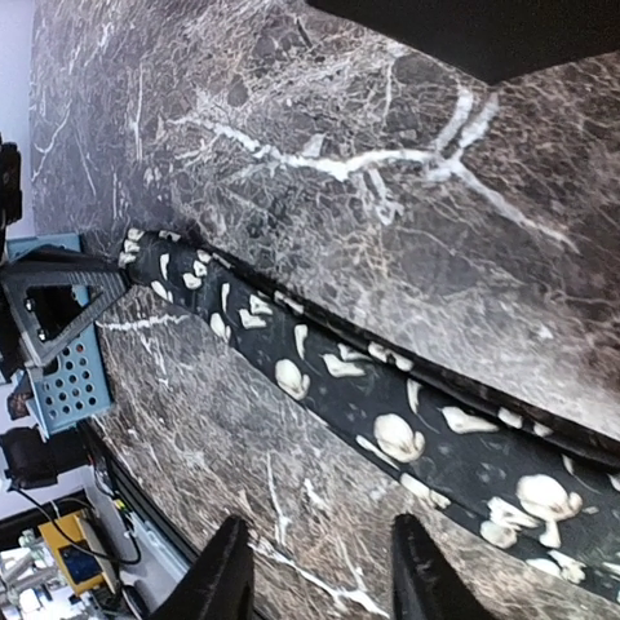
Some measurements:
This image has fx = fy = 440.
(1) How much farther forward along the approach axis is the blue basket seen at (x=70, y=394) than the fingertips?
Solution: 10.4 in
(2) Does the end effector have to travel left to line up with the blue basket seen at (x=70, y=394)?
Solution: yes
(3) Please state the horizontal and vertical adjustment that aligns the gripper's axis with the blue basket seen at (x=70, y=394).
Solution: left by 10.2 in, down by 6.5 in
